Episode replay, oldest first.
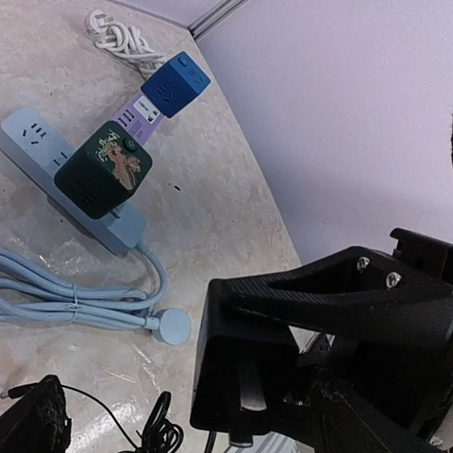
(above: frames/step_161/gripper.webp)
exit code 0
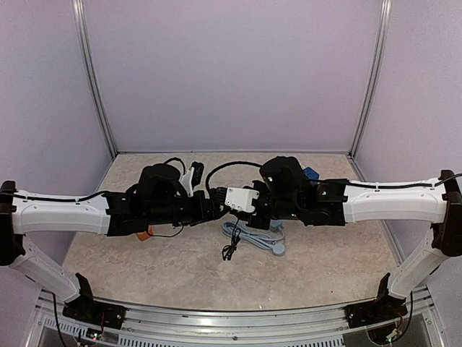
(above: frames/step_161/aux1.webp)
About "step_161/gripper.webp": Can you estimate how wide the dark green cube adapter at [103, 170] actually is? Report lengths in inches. 2.9 inches.
